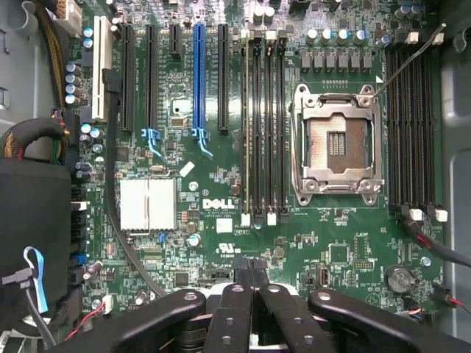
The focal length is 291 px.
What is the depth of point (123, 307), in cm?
24.3
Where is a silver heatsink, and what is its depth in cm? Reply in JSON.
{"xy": [148, 205], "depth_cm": 23.9}
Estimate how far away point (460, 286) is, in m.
0.23
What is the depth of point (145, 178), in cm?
24.7
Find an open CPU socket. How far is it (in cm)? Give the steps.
Location: (338, 144)
Endpoints: (337, 93), (337, 193)
Size in the image = 193 - 93 = 100 px
True size: about 8.4 cm
Distance from the camera = focal length * true size / size in the image = 291 * 8.4 / 100 = 24.4 cm
